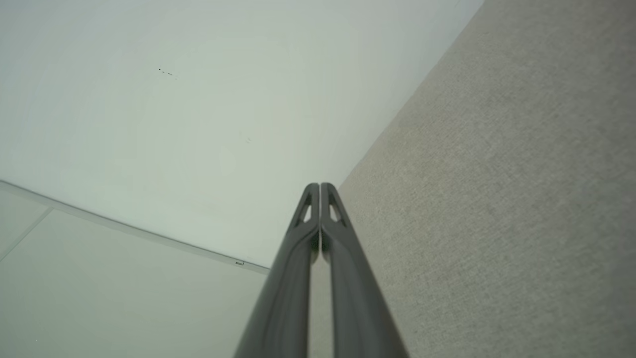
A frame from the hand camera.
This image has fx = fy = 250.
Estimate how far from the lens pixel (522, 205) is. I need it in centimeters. 16.8
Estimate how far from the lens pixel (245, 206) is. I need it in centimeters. 90.3
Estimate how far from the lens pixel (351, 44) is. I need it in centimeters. 54.8
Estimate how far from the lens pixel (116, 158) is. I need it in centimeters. 74.6
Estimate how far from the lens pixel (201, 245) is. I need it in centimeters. 107.6
